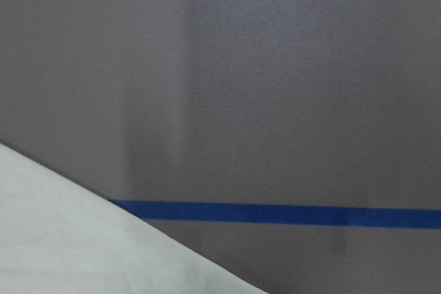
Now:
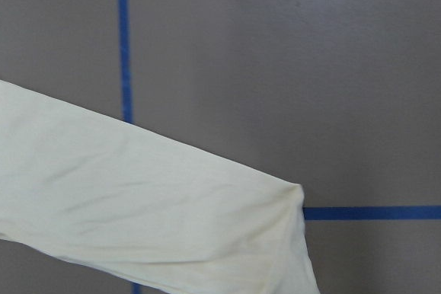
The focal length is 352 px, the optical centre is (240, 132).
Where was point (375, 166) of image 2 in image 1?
[138, 144]
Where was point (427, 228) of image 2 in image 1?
[196, 233]
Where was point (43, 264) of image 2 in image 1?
out of view
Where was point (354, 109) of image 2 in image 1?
[119, 62]
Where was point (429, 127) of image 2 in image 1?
[213, 96]
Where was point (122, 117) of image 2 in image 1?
out of view
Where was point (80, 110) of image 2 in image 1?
out of view
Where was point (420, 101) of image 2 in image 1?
[205, 60]
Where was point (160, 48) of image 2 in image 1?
out of view
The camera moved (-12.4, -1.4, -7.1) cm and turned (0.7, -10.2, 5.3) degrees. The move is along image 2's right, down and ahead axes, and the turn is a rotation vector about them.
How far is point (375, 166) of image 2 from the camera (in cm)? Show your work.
Same point in image 1: (138, 144)
Lens distortion: small
Without the rotation = (138, 144) rotated by (-0.7, 10.2, -5.3) degrees = (205, 154)
Disparity in x = 205 - 375 = -170 px
Pixels from centre = 205 - 240 = -35 px
Depth = (focal length · move right - pixels from centre · move ahead) / disparity = (352 · (-12.4) - (-35) · (-7.1)) / (-170) = (-4364.8 - 248.5) / (-170) = -4613.3 / (-170) = 27.1 cm
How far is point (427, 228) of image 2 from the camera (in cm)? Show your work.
Same point in image 1: (196, 233)
Lens distortion: small
Without the rotation = (196, 233) rotated by (-0.7, 10.2, -5.3) degrees = (268, 238)
Disparity in x = 268 - 427 = -159 px
Pixels from centre = 268 - 240 = 28 px
Depth = (focal length · move right - pixels from centre · move ahead) / disparity = (352 · (-12.4) - 28 · (-7.1)) / (-159) = (-4364.8 - (-198.8)) / (-159) = -4166 / (-159) = 26.2 cm
